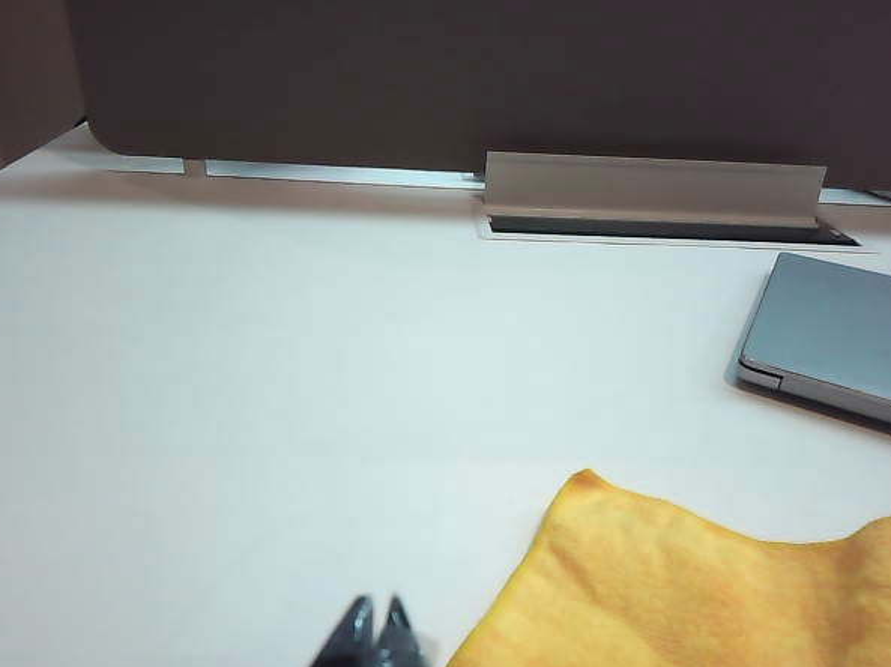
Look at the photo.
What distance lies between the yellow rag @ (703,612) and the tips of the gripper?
The fingertips are 212 mm from the yellow rag @ (703,612).
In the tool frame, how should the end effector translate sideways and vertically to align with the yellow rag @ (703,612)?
Aligning the claw with the yellow rag @ (703,612) in the gripper frame takes 108 mm right and 138 mm down.
